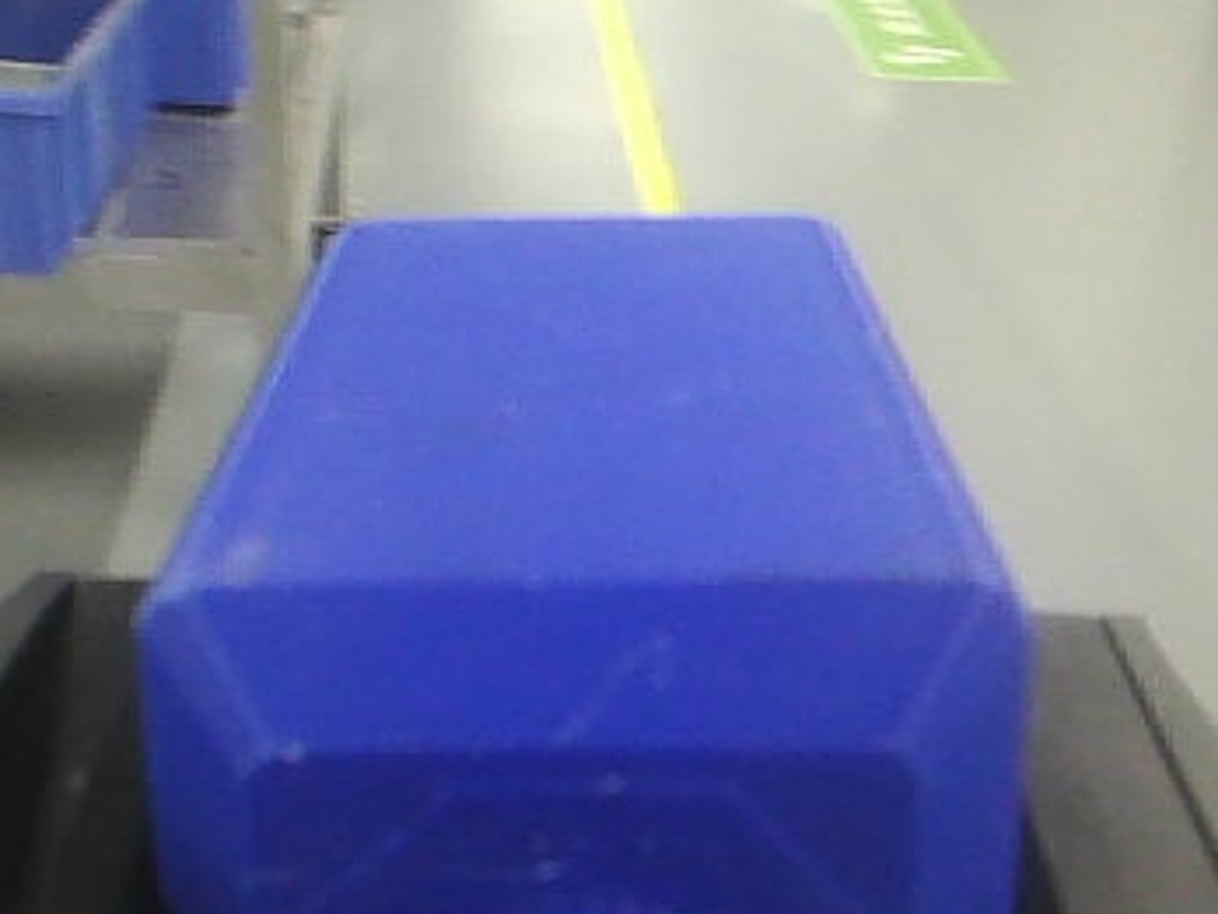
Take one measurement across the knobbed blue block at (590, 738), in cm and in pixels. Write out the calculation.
True size ≈ 4.2 cm
Edge pixels: (152, 738), (1020, 738)
Size in the image = 1020 − 152 = 868 px
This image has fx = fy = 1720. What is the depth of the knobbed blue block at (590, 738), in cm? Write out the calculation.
Depth = focal length × true size / size in the image = 1720 × 4.2 / 868 = 8.3 cm
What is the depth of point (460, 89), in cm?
307.5
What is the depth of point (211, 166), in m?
1.794
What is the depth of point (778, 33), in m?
3.417
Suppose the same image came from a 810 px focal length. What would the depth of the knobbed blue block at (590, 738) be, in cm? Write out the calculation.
Depth = focal length × true size / size in the image = 810 × 4.2 / 868 = 3.9 cm
